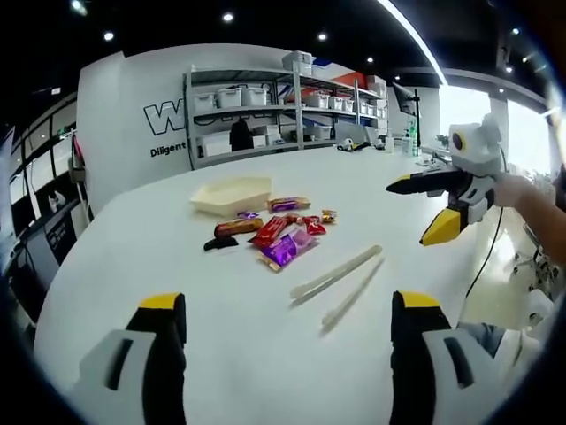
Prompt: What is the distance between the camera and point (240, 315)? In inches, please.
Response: It's roughly 6.4 in from the lens.

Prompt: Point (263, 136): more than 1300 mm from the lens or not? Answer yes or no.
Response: Yes

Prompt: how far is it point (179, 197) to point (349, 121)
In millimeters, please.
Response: It's about 3798 mm.

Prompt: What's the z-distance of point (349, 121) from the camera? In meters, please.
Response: The camera is 3.411 m from point (349, 121).

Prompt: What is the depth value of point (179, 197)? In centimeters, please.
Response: Depth: 53.4 cm.

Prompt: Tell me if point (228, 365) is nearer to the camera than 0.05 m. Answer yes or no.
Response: No

